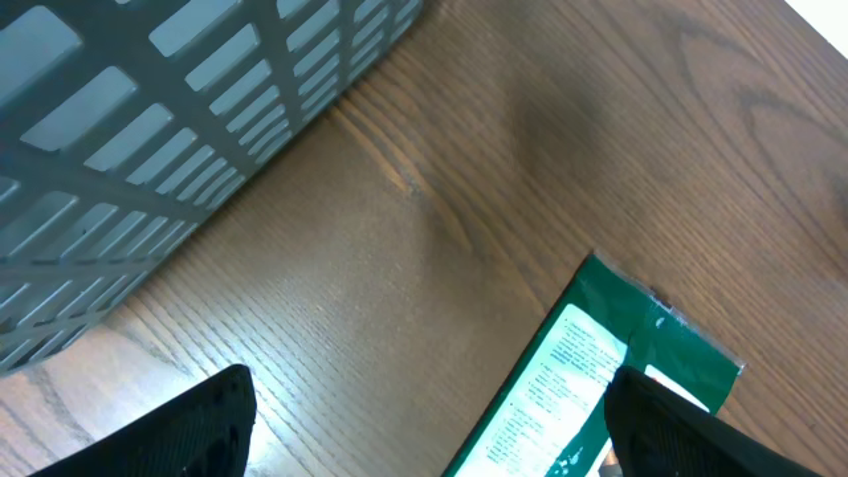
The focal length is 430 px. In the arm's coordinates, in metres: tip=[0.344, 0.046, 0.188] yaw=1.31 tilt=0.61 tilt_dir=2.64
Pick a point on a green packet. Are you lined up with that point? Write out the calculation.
Green packet: at (539, 436)
Where the gripper would land if it went straight down: (377, 327)
Gap right in the image ≈ 0.108 m
Gap up in the image ≈ -0.071 m
Image right, in the arm's axes = (cos(yaw), sin(yaw)) = (cos(1.31), sin(1.31)) = (0.258, 0.966)
Image up, in the arm's axes = (-sin(yaw), cos(yaw)) = (-0.966, 0.258)
Move = gap right * image right + gap up * image up = 0.108 * (0.258, 0.966) + (-0.071) * (-0.966, 0.258) = (0.096, 0.086) m
New position = tip + move = (0.344, 0.046) + (0.096, 0.086) = (0.440, 0.132) m
Length of the move = sqrt(0.096^2 + 0.086^2) = 0.129 m
Lined up (within 0.02 m)? 0.129 >= 0.02, so no
